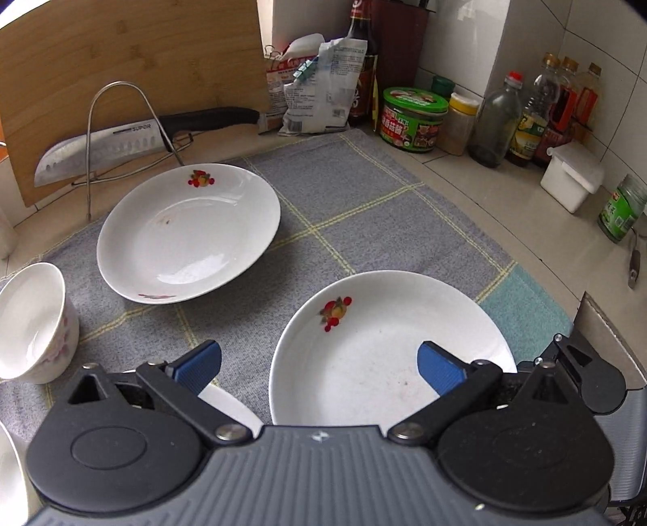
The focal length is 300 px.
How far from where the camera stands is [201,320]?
8.98 inches

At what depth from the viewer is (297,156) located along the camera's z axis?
1.244ft

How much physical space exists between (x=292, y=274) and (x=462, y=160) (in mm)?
359

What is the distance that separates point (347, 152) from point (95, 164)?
33.2cm

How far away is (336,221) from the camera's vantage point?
0.307m

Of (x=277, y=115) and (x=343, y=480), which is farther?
(x=277, y=115)

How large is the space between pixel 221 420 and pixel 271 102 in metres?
0.404

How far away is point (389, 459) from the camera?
0.051 m

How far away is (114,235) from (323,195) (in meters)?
0.228

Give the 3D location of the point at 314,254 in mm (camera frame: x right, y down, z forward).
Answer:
(-5, -16, 279)

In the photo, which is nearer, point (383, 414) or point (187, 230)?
point (383, 414)

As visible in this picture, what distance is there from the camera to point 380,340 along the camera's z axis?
217 millimetres

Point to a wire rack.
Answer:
(130, 134)

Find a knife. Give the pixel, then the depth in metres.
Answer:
(101, 150), 0.258 metres

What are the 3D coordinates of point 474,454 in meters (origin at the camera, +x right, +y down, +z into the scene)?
(0.031, 0.037, 0.047)

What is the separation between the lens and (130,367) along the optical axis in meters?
0.195

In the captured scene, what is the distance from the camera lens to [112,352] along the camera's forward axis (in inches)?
7.87

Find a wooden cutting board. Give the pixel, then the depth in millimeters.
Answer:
[134,73], 241 millimeters

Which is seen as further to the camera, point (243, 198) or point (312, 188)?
point (312, 188)

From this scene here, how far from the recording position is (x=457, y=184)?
382 mm
